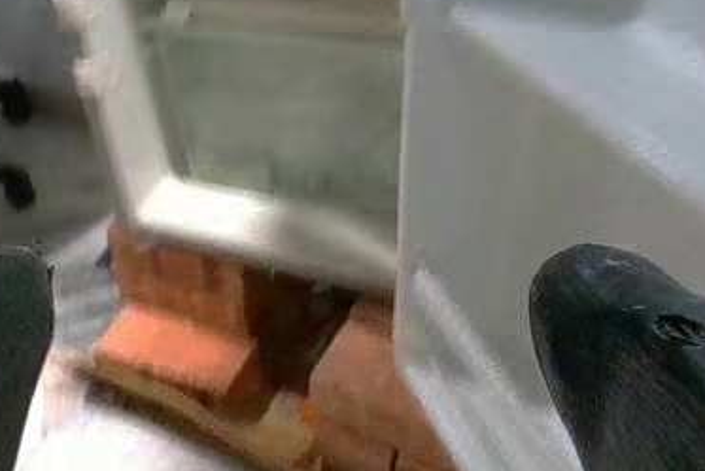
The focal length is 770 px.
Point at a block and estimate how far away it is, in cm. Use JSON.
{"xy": [212, 366], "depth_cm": 96.2}
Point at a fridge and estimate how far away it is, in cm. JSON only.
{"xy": [414, 44], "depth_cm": 46.8}
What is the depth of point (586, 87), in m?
0.36
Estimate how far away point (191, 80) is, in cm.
86.0
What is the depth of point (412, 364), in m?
0.65
